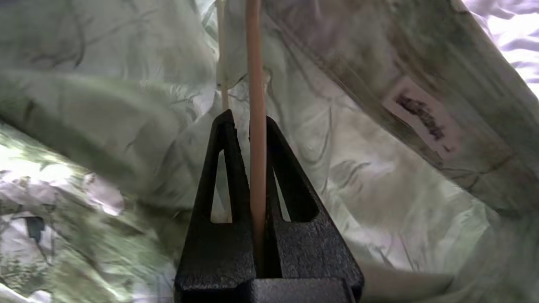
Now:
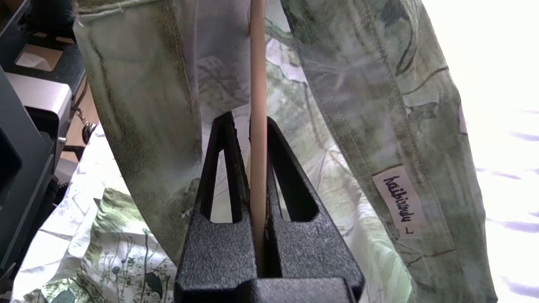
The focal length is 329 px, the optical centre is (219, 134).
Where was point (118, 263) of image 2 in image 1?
out of view
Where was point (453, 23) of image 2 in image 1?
out of view
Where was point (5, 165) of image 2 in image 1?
out of view
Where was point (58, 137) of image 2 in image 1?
out of view
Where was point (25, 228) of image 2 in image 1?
out of view
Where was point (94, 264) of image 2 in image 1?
out of view
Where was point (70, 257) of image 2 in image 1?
out of view
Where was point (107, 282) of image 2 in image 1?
out of view
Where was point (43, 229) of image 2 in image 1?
out of view
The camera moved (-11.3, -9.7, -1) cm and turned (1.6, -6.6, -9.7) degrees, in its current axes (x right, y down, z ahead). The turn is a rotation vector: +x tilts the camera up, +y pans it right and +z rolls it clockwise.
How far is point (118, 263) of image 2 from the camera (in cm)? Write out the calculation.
Same point in image 1: out of view, so can't triangulate
Depth by eye: about 31.2 cm
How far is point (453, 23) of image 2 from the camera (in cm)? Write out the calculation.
Same point in image 1: out of view, so can't triangulate
Depth by eye: about 55.0 cm
